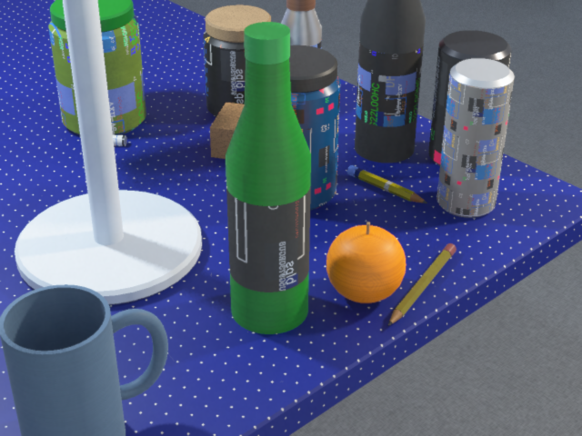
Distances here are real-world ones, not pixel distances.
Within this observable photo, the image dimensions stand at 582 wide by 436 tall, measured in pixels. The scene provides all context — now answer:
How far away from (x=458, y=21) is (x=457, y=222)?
7.602 ft

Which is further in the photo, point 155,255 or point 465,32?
point 465,32

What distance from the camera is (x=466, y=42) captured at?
88.0 centimetres

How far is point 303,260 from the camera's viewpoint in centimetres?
70.2

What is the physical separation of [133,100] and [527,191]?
0.399m

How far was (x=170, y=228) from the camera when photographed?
81.6 centimetres

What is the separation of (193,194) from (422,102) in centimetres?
176.4

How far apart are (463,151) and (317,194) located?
0.436 ft

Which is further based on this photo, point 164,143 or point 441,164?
point 164,143

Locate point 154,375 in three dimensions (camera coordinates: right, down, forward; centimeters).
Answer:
(-9.1, 10.5, 63.6)

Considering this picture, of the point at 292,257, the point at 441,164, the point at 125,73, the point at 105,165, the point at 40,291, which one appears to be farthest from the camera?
the point at 125,73

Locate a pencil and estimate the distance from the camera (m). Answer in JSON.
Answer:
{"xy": [384, 184], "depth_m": 0.890}

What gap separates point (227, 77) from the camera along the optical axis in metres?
0.972

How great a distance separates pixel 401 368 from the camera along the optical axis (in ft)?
5.570

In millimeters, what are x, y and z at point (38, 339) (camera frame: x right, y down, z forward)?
(-162, 78, 617)

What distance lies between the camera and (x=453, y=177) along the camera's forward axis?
2.750 ft

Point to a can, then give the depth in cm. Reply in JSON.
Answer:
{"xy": [474, 136], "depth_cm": 80.8}

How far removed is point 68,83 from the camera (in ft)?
3.099

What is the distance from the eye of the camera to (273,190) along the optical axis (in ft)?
2.143
